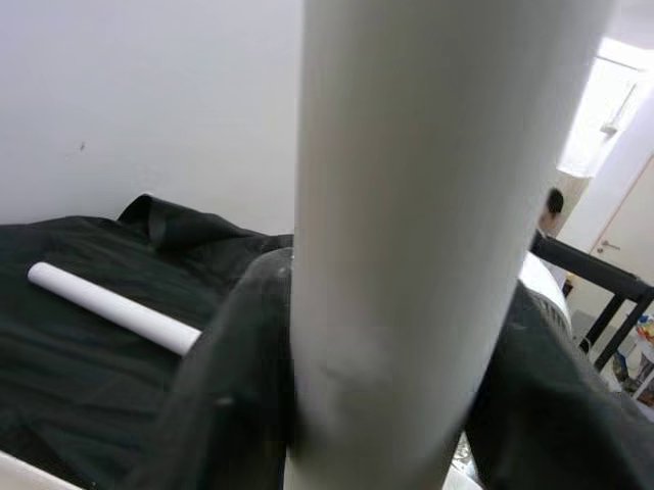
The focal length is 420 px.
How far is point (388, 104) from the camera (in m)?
0.05
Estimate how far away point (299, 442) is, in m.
0.07
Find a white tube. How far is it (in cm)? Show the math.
Location: (153, 326)
Opposite edges: (107, 319), (117, 295)
Size in the image = √((117 − 107)² + (319 − 295)²) = 26 px
Real size ≈ 2.9 cm
Distance from the camera = focal length × real size / size in the image = 420 × 2.9 / 26 = 46.8 cm
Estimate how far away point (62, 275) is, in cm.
48.0
